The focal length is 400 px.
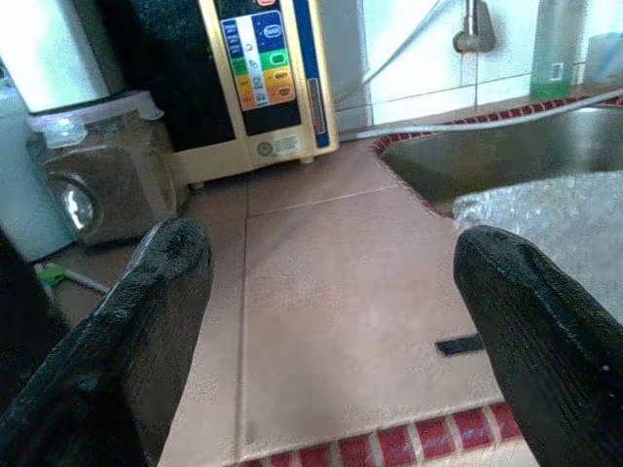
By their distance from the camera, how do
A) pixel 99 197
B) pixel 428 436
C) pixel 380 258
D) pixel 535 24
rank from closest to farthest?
1. pixel 428 436
2. pixel 380 258
3. pixel 99 197
4. pixel 535 24

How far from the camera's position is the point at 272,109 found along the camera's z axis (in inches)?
18.86

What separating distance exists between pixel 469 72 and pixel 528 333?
2.288 ft

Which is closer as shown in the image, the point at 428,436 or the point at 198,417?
the point at 428,436

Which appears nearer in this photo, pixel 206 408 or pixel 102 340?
pixel 102 340

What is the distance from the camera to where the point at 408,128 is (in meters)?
0.612

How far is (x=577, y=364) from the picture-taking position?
0.060 metres

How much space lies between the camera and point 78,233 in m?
0.407

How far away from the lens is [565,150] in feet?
2.114

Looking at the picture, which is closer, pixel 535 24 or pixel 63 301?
pixel 63 301

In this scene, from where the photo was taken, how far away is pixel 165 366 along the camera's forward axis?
2.79 inches

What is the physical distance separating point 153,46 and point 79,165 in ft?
0.525

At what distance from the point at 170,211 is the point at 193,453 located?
0.274 metres

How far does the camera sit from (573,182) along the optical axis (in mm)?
316

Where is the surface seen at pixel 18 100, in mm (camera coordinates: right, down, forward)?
(-277, -123, 366)

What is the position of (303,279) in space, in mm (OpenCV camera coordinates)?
(-9, 39, 319)

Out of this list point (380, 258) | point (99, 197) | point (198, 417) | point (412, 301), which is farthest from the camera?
point (99, 197)

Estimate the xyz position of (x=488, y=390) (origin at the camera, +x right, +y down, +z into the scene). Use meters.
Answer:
(0.090, 0.083, 0.203)

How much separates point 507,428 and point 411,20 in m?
0.606

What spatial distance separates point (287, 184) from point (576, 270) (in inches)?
13.30

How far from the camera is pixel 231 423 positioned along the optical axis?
0.213 metres

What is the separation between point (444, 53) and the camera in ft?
2.116

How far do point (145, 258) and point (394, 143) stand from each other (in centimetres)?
57.1
